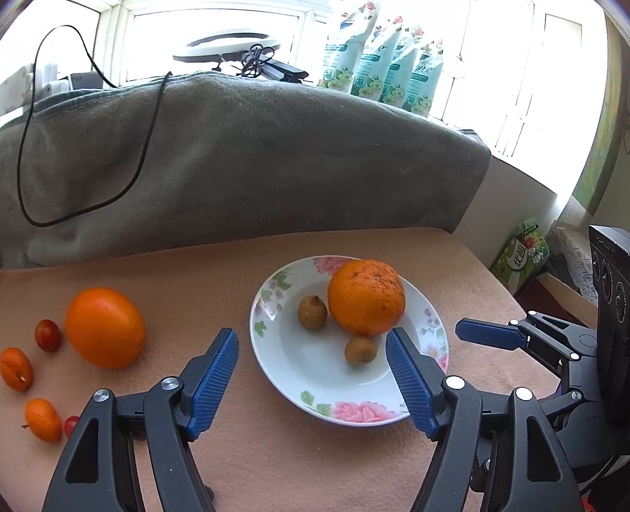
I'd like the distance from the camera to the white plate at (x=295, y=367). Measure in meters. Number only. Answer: 0.18
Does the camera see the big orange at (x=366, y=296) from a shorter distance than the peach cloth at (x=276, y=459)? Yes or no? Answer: No
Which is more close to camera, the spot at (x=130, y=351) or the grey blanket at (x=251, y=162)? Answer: spot at (x=130, y=351)
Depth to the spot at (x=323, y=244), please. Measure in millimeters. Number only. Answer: 319
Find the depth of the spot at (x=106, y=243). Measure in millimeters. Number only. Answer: 199
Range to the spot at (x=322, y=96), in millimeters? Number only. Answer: 221
